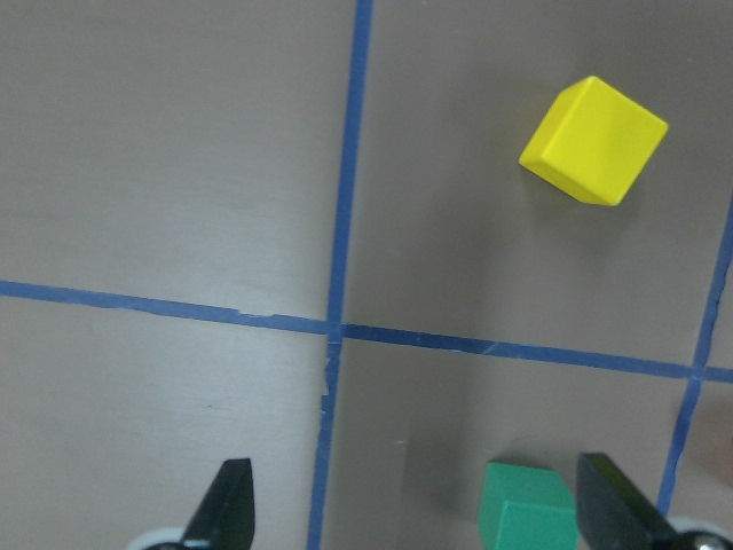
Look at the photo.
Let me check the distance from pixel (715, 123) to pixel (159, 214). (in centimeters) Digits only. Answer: 37.4
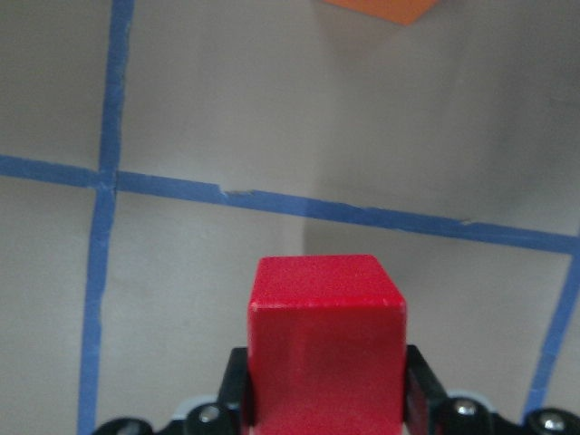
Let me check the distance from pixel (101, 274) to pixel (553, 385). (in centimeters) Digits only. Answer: 25.2
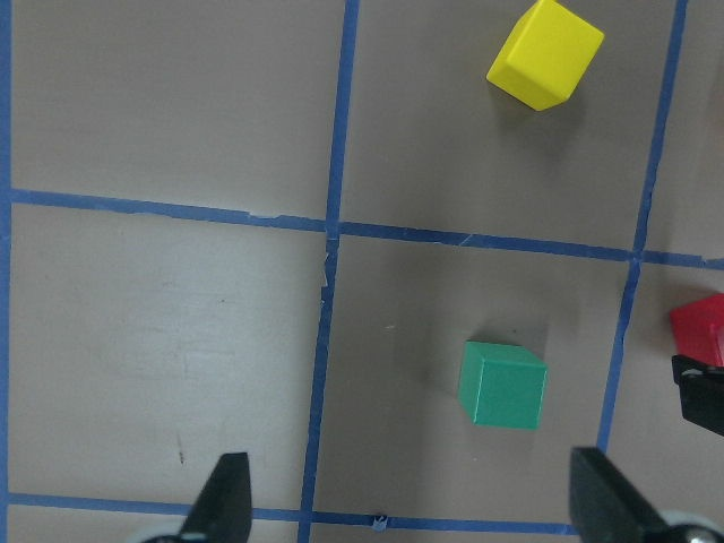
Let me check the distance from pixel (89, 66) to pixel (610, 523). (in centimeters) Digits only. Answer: 40.7
